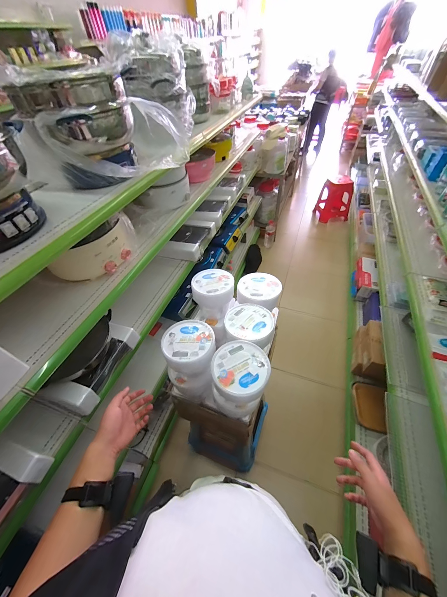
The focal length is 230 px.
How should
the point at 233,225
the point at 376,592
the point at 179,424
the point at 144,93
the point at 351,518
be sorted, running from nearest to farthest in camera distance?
the point at 376,592
the point at 144,93
the point at 351,518
the point at 179,424
the point at 233,225

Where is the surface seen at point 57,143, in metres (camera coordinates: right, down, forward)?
(-0.444, -0.415, 0.626)

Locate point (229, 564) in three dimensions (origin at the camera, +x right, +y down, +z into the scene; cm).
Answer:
(0.6, 28.1, 24.8)

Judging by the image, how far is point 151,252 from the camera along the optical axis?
3.111 ft

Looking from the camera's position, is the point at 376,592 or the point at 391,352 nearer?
the point at 376,592

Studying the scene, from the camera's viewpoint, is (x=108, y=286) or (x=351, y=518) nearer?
(x=108, y=286)

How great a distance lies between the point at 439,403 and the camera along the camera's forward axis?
0.823 meters

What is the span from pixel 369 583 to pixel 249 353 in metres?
0.435

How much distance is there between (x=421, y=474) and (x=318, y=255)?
2131 millimetres

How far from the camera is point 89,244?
73.4cm

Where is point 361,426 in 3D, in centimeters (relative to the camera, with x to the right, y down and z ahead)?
(79.0, 73.2, 133.8)

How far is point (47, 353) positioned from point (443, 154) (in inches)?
78.51

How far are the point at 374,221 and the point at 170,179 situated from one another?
78.25 inches

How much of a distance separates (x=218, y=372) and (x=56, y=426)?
0.631m

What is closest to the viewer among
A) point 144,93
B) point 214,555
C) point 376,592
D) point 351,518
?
point 214,555

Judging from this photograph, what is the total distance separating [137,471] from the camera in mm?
1170

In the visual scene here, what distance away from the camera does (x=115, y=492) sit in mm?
450

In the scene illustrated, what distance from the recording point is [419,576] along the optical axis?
0.359 metres

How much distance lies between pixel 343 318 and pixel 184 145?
1.712 m

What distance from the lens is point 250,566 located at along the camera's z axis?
25.0 cm

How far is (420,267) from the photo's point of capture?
129.8cm

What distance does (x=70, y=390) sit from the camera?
742 mm

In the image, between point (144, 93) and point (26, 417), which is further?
point (144, 93)
